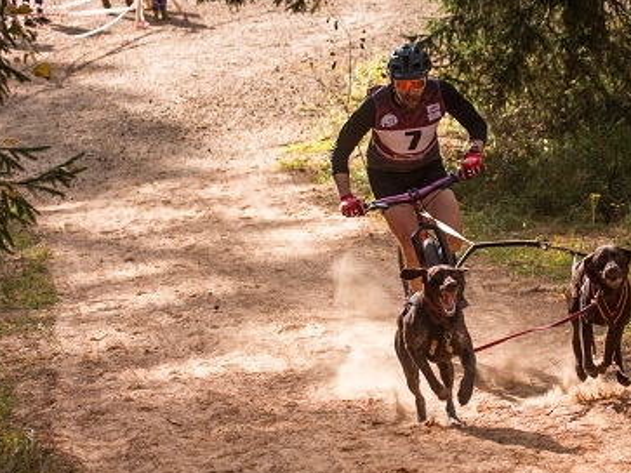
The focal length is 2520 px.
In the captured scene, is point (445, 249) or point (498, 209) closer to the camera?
point (445, 249)

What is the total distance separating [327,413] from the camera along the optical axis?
19379 millimetres

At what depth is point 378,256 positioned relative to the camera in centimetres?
2911

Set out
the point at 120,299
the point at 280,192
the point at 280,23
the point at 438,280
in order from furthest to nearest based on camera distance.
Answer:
the point at 280,23
the point at 280,192
the point at 120,299
the point at 438,280

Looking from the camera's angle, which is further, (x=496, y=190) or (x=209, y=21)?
(x=209, y=21)

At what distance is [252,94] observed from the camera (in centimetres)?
4700

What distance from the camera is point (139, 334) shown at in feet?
81.0

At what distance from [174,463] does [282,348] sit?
5.93m

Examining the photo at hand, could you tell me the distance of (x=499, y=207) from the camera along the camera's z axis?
3037 cm

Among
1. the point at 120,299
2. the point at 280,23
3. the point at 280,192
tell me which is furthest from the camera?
the point at 280,23

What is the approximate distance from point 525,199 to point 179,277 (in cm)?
437

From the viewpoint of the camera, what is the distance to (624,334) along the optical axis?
21.7 metres

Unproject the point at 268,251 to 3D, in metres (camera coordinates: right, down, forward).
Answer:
(-0.57, 0.18, 30.60)

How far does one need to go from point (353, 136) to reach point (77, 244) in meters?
13.1

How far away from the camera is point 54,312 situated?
87.9 ft

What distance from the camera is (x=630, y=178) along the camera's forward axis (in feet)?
94.1

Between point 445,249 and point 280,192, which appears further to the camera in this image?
point 280,192

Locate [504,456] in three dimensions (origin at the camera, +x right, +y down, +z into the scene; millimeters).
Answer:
(1253, 1455, 16606)

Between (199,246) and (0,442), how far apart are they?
15049 millimetres

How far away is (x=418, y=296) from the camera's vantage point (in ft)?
59.2

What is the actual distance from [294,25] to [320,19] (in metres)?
0.64

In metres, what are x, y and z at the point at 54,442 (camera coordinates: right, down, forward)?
(-1.84, 1.45, 17.82)

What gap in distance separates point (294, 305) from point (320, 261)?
344 cm
